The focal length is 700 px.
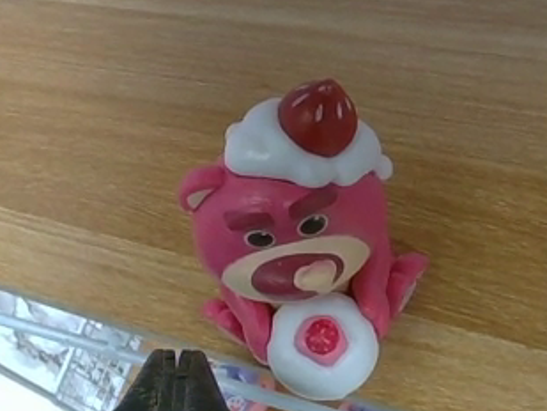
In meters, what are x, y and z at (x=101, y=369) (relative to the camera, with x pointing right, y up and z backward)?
(-0.110, -0.105, -0.430)

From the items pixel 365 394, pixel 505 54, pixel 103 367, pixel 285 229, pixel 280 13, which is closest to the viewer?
pixel 285 229

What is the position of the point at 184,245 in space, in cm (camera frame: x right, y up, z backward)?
(-2.3, -1.1, -18.1)

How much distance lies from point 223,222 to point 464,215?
7.2 cm

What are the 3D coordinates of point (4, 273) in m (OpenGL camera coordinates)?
(-0.075, -0.019, -0.187)

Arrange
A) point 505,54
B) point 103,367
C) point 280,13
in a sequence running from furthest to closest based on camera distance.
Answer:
point 103,367
point 280,13
point 505,54

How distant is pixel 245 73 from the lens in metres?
0.204

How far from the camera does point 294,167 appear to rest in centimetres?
11.7

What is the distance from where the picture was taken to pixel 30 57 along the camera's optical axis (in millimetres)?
224

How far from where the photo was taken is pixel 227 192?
12.1 centimetres

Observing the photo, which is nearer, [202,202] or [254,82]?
[202,202]

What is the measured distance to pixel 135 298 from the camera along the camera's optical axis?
176 millimetres

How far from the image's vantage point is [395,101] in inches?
7.44

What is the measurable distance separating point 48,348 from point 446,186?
0.346m

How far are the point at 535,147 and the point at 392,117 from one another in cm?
3.5

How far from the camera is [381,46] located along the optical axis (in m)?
0.198

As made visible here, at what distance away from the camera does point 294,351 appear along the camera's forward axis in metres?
0.134

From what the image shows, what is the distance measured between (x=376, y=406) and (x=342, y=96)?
73mm

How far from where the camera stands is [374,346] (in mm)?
139

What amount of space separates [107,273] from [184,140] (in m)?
0.044

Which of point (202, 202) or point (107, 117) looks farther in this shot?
point (107, 117)

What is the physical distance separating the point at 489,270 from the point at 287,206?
0.066 m

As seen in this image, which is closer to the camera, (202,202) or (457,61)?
(202,202)
